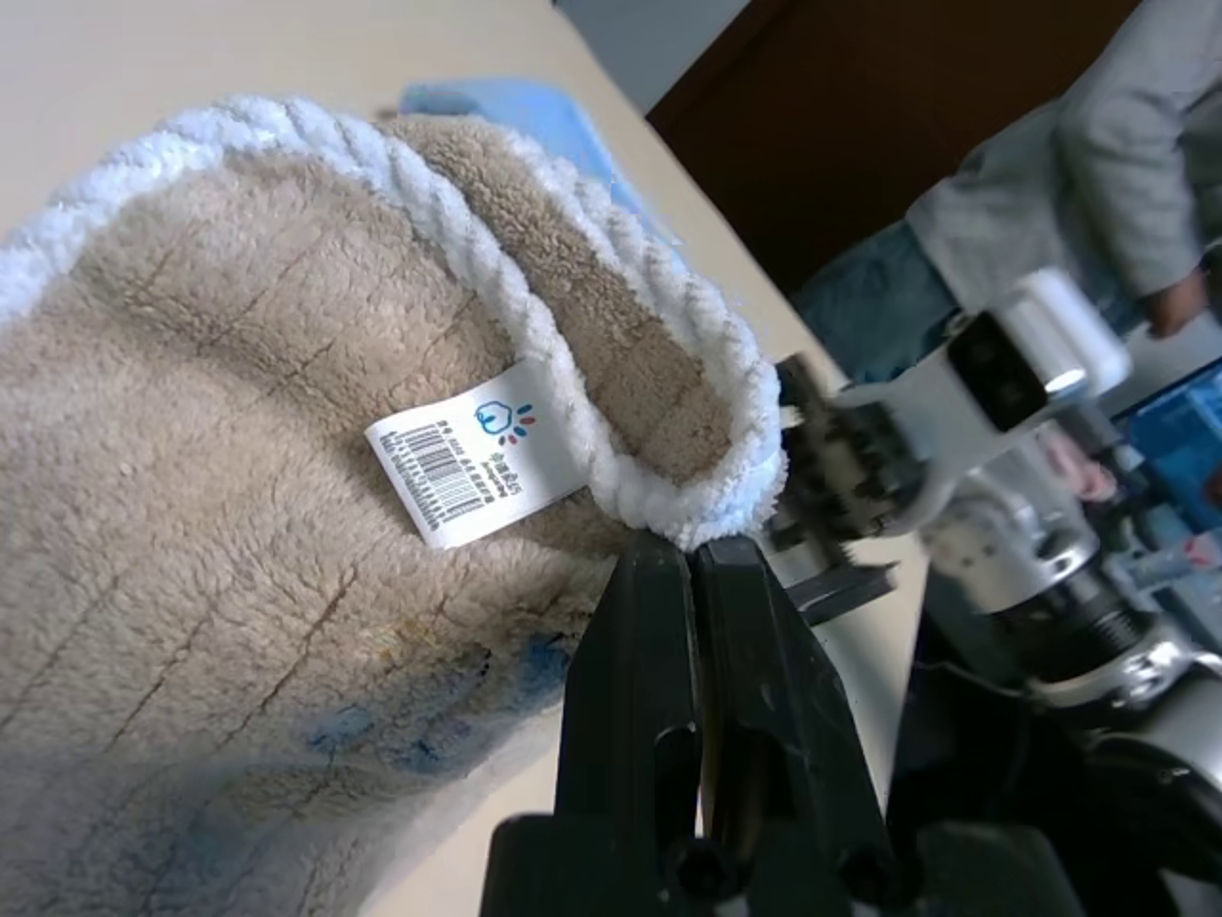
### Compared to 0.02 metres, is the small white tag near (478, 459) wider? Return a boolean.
True

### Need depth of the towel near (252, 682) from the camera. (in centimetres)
16.0 centimetres from the camera.

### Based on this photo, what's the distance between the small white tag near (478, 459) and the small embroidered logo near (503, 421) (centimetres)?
roughly 1.1 centimetres

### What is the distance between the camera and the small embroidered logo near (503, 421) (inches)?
Around 7.0 inches.

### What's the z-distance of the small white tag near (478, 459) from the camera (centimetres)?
17.7 centimetres, roughly.

